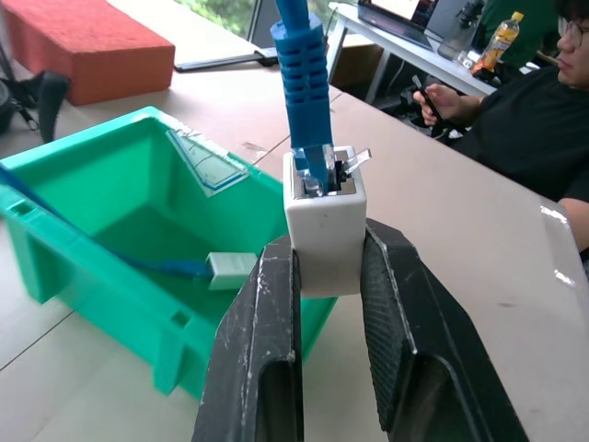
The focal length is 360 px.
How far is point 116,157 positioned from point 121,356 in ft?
0.417

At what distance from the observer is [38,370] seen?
7.26 inches

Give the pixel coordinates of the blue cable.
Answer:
(302,74)

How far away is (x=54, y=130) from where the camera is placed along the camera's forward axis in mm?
315

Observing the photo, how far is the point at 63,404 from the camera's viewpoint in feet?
0.581

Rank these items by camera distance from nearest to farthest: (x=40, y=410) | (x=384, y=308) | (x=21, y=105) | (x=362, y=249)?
(x=384, y=308), (x=362, y=249), (x=40, y=410), (x=21, y=105)

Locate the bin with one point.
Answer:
[119,239]

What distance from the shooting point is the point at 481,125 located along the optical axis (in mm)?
908

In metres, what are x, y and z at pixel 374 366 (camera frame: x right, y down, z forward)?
(0.016, 0.029, 0.073)

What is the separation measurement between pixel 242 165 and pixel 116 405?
0.514 feet

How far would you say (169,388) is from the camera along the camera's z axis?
0.190 metres

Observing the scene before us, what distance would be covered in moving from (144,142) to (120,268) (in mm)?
125

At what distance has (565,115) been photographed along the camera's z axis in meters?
0.825

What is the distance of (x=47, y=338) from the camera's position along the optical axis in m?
0.197

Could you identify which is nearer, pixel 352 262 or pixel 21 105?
pixel 352 262

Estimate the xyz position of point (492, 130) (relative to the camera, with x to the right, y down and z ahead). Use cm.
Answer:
(49.0, -22.7, 88.9)

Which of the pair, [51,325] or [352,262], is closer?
[352,262]

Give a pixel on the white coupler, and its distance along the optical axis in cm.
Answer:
(324, 229), 8.4 cm

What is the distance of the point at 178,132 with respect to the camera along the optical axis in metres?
0.255

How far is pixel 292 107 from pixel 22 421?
0.194 meters
